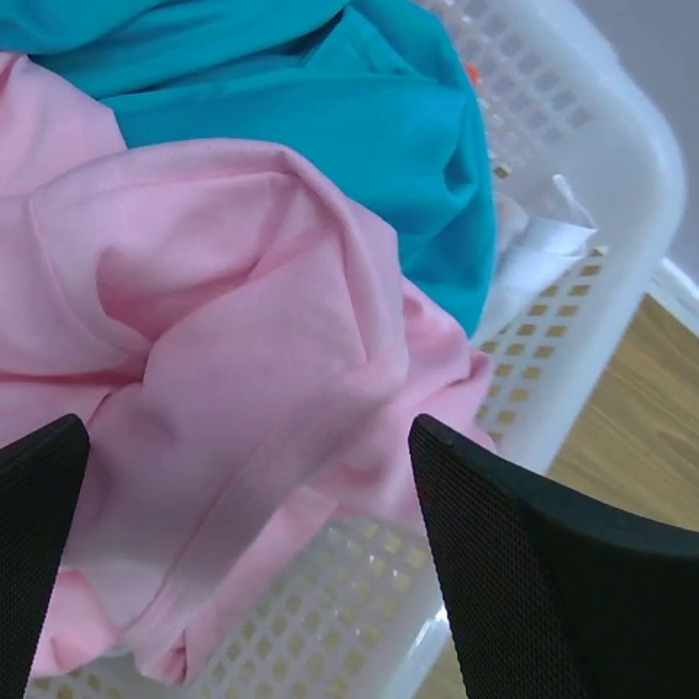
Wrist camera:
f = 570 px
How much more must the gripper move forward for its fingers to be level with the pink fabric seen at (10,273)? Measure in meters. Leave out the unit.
0.027
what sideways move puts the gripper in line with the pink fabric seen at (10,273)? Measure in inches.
2.3 left
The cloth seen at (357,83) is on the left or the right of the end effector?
right
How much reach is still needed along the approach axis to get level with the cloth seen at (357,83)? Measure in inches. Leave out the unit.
4.1
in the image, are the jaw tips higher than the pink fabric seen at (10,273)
no
